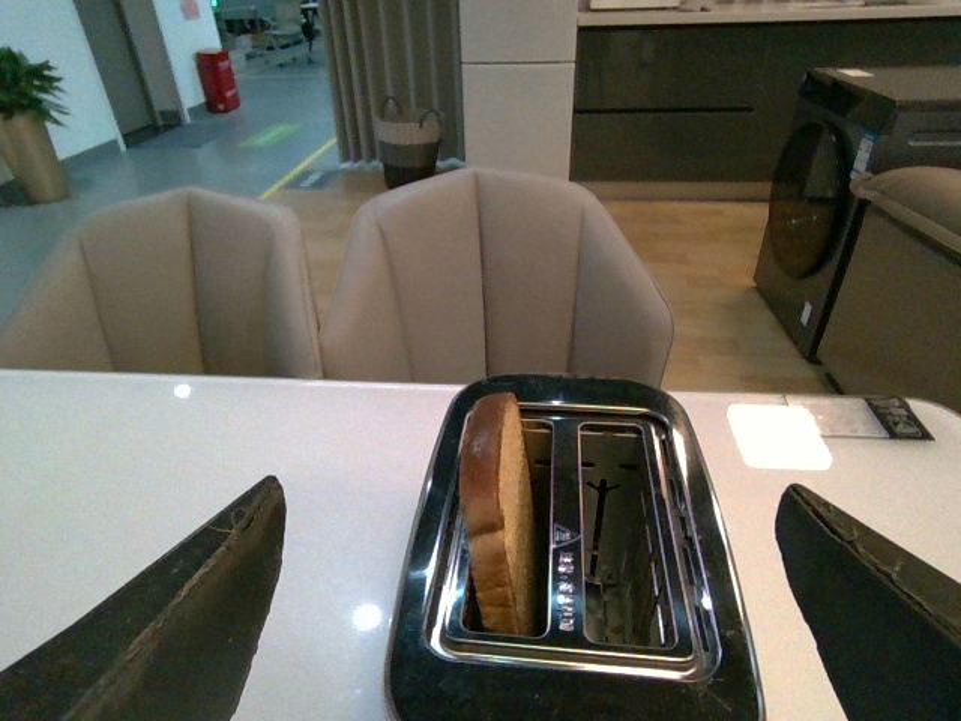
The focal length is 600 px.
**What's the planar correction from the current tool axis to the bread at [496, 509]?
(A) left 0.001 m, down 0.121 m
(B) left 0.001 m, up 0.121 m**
(A)

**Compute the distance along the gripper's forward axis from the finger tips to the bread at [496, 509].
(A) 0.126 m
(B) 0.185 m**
(A)

